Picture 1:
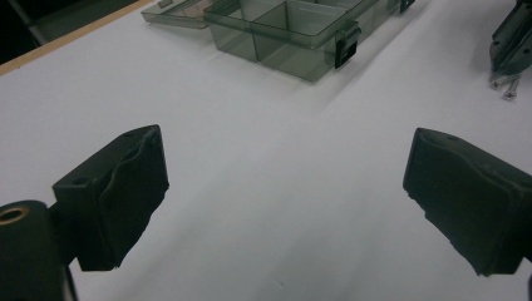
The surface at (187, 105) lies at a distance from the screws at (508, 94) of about 24.2 cm.
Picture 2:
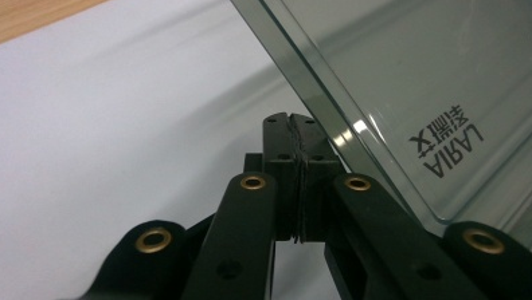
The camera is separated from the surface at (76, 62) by 13.6 cm.
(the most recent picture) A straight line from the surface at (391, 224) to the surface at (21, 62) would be 16.6 cm long.
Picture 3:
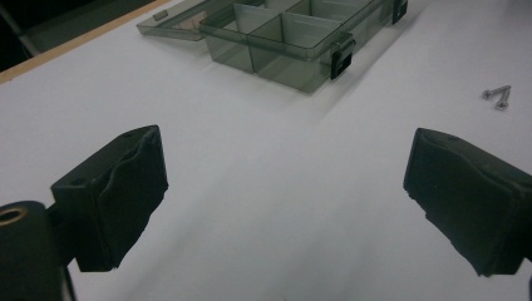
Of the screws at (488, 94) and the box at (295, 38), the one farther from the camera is the box.
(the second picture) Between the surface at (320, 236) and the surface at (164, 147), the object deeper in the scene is the surface at (164, 147).
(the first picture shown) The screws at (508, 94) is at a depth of 19.0 cm.
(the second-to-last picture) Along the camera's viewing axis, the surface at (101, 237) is 10.3 cm out.
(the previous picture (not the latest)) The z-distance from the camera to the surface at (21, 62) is 13.4 cm.
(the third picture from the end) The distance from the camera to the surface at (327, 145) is 18.4 cm.
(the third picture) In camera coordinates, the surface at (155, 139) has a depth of 8.8 cm.
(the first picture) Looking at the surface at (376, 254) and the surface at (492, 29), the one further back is the surface at (492, 29).
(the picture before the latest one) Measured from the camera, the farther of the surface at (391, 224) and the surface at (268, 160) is the surface at (268, 160).
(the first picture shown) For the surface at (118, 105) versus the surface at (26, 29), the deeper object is the surface at (26, 29).
